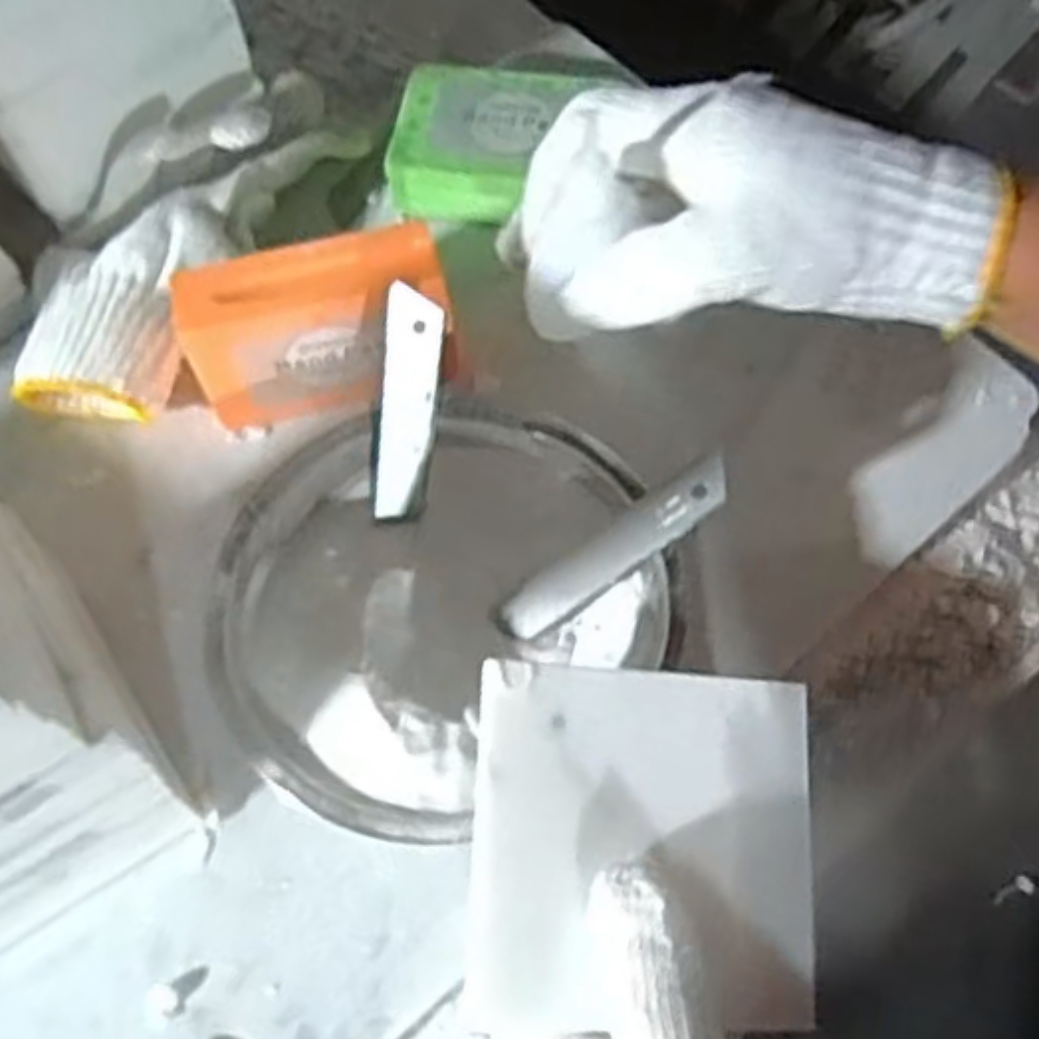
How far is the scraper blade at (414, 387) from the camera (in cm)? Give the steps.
Edge pixels: (412, 286), (391, 522)
Actual size ≈ 7.8 cm
Size in pixels = √((412 - 391)² + (522 - 286)²) = 237 px
Focal length ≈ 1180 px
Depth = focal length × actual size / size in pixels = 1180 × 7.8 / 237 = 38.8 cm
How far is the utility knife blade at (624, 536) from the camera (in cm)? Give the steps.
Edge pixels: (504, 633), (725, 473)
Actual size ≈ 9.1 cm
Size in pixels = √((725 - 504)² + (633 - 473)²) = 273 px
Depth = focal length × actual size / size in pixels = 1180 × 9.1 / 273 = 39.3 cm
